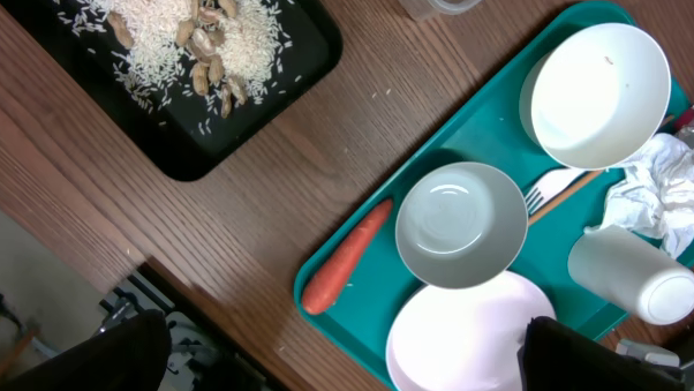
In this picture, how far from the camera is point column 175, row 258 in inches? 14.7 inches.
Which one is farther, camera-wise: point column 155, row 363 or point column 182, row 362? Point column 182, row 362.
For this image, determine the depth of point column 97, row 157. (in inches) 13.5 inches.
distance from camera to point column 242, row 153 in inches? 13.9 inches.
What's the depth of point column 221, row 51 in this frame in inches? 12.5 inches.
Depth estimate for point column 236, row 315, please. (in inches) 15.5 inches.
